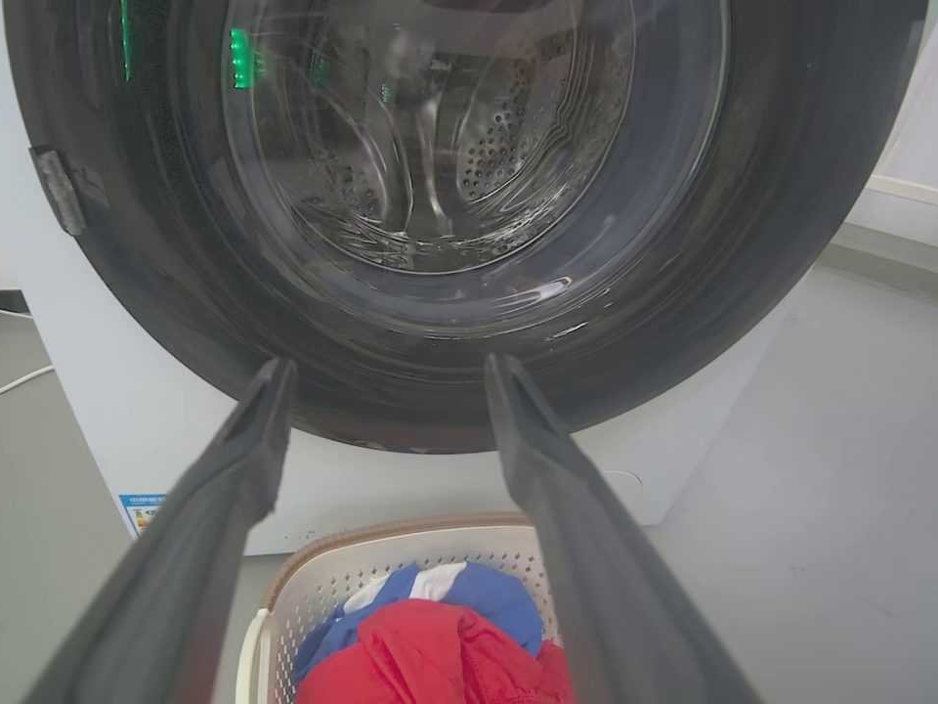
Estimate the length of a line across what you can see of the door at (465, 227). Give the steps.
Physical size ≈ 47.5 cm
Edge pixels: (62, 227), (839, 227)
Size in pixels = 839 − 62 = 777 px
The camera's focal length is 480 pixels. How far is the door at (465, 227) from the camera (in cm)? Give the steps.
Depth = focal length × physical size / size in pixels = 480 × 47.5 / 777 = 29.3 cm
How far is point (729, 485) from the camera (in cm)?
68.9
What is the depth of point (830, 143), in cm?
27.7
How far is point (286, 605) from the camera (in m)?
0.391
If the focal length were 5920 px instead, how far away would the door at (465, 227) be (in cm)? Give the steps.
Depth = focal length × physical size / size in pixels = 5920 × 47.5 / 777 = 361.9 cm
